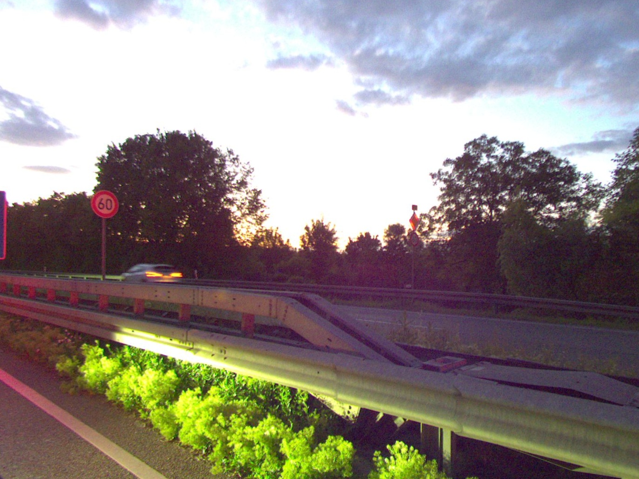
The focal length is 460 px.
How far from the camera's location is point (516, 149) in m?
32.2

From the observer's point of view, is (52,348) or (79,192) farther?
(79,192)

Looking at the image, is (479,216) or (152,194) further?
(152,194)

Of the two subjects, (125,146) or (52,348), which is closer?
(52,348)

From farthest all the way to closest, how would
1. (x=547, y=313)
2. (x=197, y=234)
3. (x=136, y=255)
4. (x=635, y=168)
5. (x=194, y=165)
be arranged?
(x=136, y=255) → (x=194, y=165) → (x=197, y=234) → (x=547, y=313) → (x=635, y=168)

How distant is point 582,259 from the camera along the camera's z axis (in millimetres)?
17287

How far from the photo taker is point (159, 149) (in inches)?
1470

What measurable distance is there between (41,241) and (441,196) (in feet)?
173

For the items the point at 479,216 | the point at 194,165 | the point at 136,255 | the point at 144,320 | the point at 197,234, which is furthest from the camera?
the point at 136,255

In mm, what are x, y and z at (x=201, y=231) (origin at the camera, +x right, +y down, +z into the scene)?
(-9281, -641, 37835)

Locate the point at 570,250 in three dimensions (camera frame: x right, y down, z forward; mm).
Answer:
(9734, 420, 17213)

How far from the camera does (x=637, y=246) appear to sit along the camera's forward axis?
1574cm

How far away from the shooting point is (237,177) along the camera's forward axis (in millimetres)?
38654

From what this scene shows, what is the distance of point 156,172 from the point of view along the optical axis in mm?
36336

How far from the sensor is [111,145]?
1559 inches

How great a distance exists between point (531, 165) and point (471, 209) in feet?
19.2

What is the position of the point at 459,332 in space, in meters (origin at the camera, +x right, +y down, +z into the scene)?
(3.41, 2.19, 10.96)

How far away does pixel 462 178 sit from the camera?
35272 millimetres

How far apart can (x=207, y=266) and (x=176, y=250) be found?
9.84 feet

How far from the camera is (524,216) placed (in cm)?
1781

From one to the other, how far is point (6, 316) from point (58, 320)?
9.83 feet

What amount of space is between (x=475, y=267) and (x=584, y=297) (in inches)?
842

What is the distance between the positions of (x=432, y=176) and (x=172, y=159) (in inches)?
760
